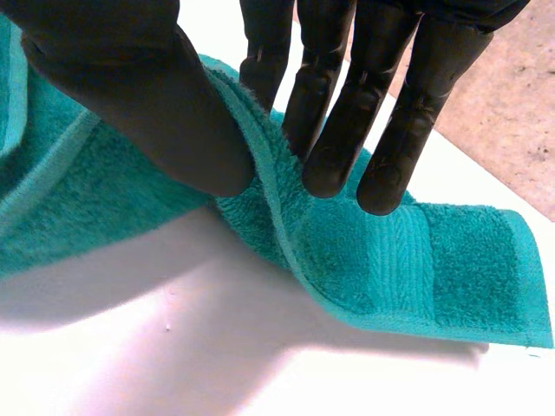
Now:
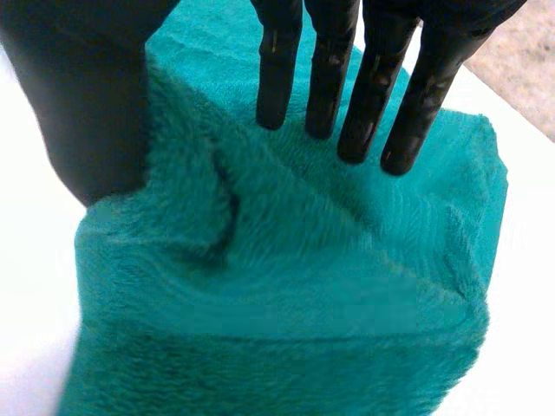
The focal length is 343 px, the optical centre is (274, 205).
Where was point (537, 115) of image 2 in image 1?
[544, 205]
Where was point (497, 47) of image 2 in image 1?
[502, 148]
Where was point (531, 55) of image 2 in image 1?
[532, 155]
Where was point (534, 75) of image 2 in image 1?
[537, 172]
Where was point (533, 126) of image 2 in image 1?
[542, 214]
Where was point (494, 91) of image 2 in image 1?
[503, 183]
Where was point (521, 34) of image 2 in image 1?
[522, 138]
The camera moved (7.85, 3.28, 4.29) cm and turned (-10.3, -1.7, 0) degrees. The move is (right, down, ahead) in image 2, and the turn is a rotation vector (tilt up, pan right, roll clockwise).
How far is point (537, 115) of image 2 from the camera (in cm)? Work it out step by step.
In image 1: (544, 205)
Lens distortion: small
Corrected for the turn = (544, 205) rotated by (10.3, 1.7, 0) degrees = (566, 142)
Parallax in x = 566 - 537 = 29 px
Pixels from centre = 566 - 274 = 292 px
Depth = (focal length × move right - pixels from centre × move ahead) / parallax = (343 × 7.85 - 292 × 4.29) / 29 = (2692.55 - 1252.68) / 29 = 1439.87 / 29 = 49.7 cm
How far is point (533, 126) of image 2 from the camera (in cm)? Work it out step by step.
In image 1: (542, 214)
Lens distortion: small
Corrected for the turn = (542, 214) rotated by (10.3, 1.7, 0) degrees = (562, 151)
Parallax in x = 562 - 533 = 29 px
Pixels from centre = 562 - 274 = 288 px
Depth = (focal length × move right - pixels from centre × move ahead) / parallax = (343 × 7.85 - 288 × 4.29) / 29 = (2692.55 - 1235.52) / 29 = 1457.03 / 29 = 50.2 cm
